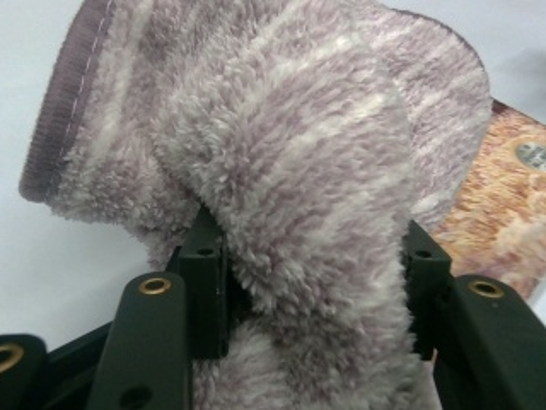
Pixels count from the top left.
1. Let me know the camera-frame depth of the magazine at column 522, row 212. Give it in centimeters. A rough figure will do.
19 centimeters
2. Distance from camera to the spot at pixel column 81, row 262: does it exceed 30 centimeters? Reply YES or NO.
NO
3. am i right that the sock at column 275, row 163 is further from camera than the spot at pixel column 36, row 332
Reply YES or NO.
NO
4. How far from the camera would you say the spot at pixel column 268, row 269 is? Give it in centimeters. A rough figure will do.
7 centimeters
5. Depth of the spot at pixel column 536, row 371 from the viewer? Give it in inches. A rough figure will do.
2 inches
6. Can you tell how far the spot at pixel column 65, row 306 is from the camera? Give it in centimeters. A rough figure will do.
14 centimeters
